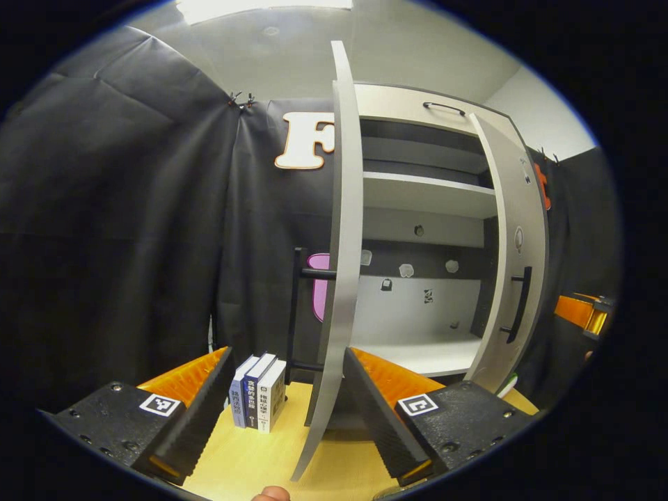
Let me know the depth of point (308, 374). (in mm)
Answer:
696
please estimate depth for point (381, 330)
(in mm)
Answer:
648
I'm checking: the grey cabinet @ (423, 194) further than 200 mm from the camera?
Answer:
Yes
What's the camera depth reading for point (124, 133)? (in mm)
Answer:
212
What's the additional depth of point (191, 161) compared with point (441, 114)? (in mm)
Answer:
70
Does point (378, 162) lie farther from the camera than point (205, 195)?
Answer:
Yes
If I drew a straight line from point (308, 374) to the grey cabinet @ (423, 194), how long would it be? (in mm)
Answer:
753
